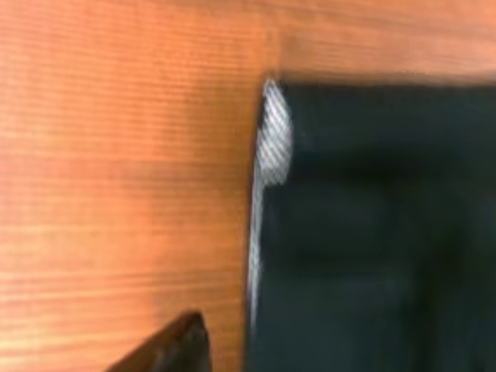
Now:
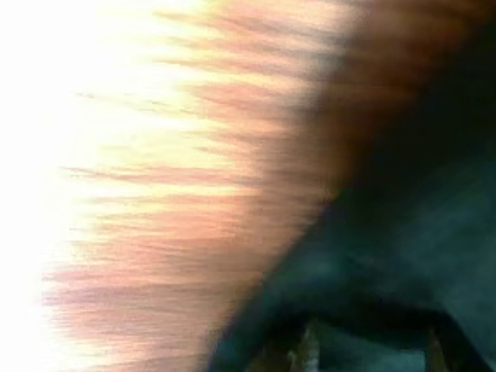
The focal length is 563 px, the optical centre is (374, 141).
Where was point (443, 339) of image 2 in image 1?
on the gripper
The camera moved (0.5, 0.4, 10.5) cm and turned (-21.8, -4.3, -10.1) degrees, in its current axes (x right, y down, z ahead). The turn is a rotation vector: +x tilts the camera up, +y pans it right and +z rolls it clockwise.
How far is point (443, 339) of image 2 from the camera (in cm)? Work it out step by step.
Match in image 1: it moves with the camera, so can't triangulate
Estimated depth ≈ 8.1 cm
